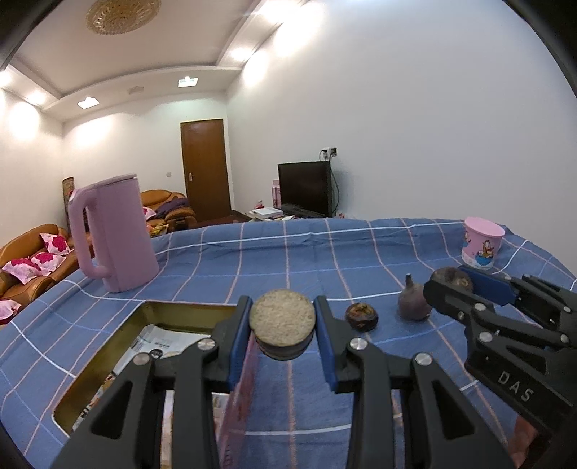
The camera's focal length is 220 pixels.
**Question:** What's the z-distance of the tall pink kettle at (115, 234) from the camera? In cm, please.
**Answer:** 31.7 cm

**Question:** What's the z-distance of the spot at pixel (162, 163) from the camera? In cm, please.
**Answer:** 354.3 cm

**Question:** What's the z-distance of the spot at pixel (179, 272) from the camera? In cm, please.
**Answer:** 40.8 cm

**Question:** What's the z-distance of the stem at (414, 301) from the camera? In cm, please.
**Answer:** 22.1 cm

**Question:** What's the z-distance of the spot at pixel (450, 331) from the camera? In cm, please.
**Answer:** 19.4 cm

